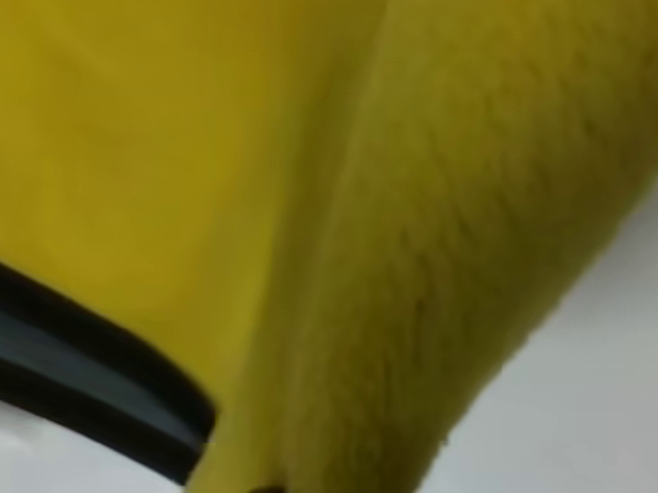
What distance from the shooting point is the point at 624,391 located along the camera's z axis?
0.780 ft

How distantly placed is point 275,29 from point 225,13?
0.011 metres

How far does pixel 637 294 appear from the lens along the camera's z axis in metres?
0.234

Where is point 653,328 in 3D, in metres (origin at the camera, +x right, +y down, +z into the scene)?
(0.068, 0.018, 0.235)

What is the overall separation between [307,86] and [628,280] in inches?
3.18

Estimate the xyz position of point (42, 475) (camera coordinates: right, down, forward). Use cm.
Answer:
(-6.9, 5.5, 25.7)

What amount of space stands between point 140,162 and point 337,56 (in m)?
0.049

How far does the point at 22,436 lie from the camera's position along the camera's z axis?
25.6 centimetres

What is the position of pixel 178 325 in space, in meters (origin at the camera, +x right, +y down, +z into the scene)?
(-0.032, 0.017, 0.232)

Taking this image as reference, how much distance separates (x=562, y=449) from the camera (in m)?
0.241

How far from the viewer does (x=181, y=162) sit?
224mm

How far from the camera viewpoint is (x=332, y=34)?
20.5 cm

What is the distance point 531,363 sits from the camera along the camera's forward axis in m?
0.239

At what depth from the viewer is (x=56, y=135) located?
0.753 feet

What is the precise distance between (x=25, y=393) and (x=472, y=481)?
0.104 meters

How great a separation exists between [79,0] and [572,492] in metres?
0.148

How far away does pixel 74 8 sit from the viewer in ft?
0.726
